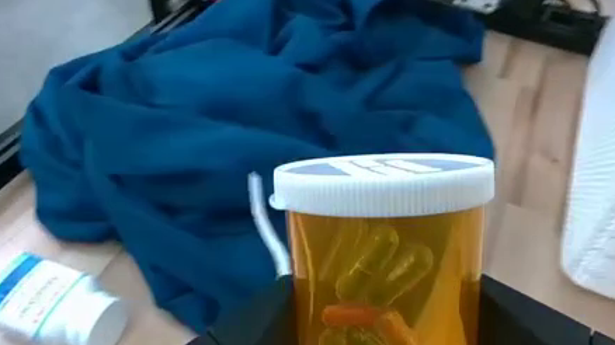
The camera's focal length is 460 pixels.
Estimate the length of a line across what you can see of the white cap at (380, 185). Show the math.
Real size ≈ 4.4 cm
Edges: (274, 190), (492, 181)
Size in the image = √((492 - 274)² + (190 - 181)²) = 218 px
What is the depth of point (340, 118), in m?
0.349
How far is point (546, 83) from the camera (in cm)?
51.8
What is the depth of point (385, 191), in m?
0.082
